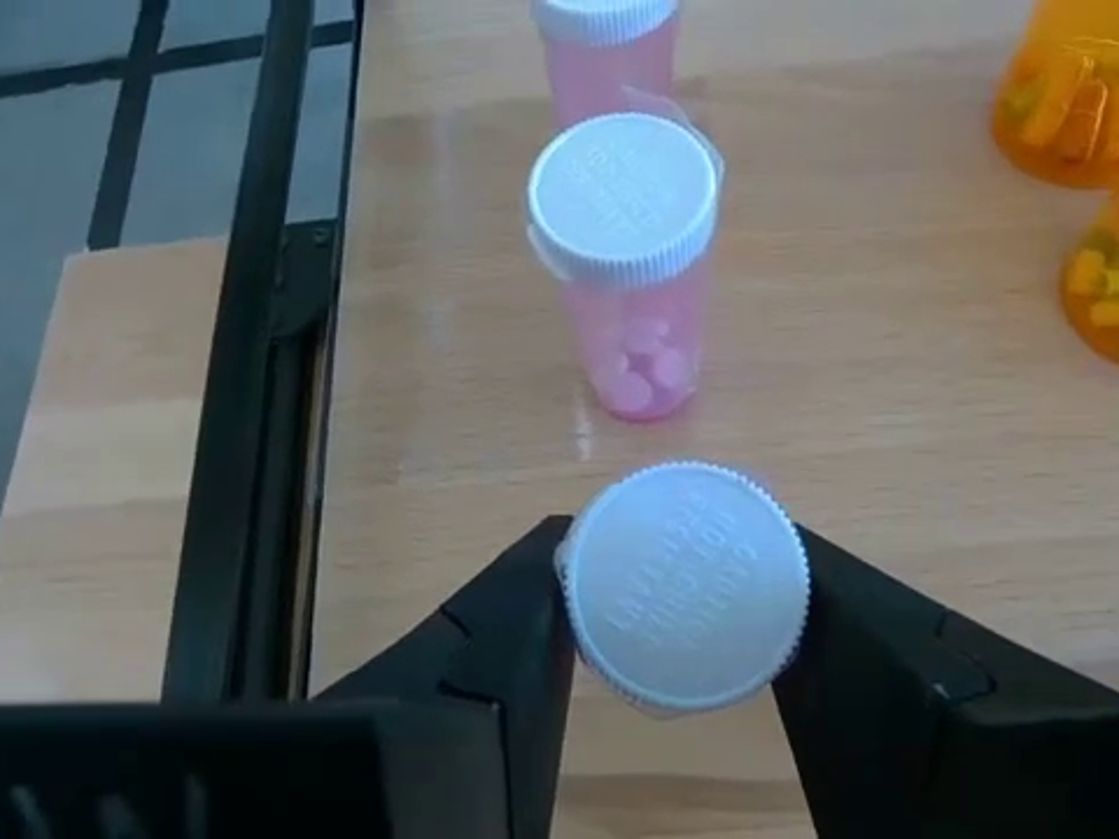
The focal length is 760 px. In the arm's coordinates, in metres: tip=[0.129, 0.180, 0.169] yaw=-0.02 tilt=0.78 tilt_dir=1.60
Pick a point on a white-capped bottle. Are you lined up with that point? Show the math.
White-capped bottle: pixel (679, 586)
Spot straight below the gripper: (661, 558)
Gap right in the image: about 0.000 m
Gap up in the image: about -0.009 m
Image right, in the arm's axes = (cos(yaw), sin(yaw)) = (cos(-0.02), sin(-0.02)) = (1.000, -0.020)
Image up, in the arm's axes = (-sin(yaw), cos(yaw)) = (0.020, 1.000)
Move = gap right * image right + gap up * image up = 0.000 * (1.000, -0.020) + (-0.009) * (0.020, 1.000) = (0.000, -0.009) m
Goal = tip + move = (0.129, 0.180) + (0.000, -0.009) = (0.129, 0.171) m
Length of the move = sqrt(0.000^2 + (-0.009)^2) = 0.009 m
Lined up (within 0.02 m)? 0.009 < 0.02, so yes
